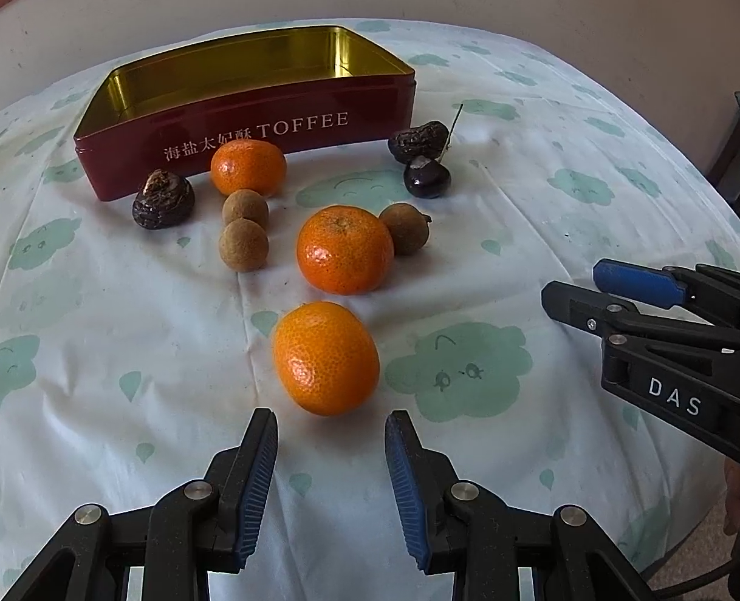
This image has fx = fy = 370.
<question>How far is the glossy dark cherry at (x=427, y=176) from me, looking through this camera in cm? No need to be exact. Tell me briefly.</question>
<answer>The glossy dark cherry at (x=427, y=176) sits about 20 cm away.</answer>
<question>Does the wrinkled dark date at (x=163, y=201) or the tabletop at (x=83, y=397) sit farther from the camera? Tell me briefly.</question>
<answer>Looks like the wrinkled dark date.</answer>
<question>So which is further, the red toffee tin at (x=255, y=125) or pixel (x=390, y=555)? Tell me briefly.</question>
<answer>My answer is the red toffee tin at (x=255, y=125).</answer>
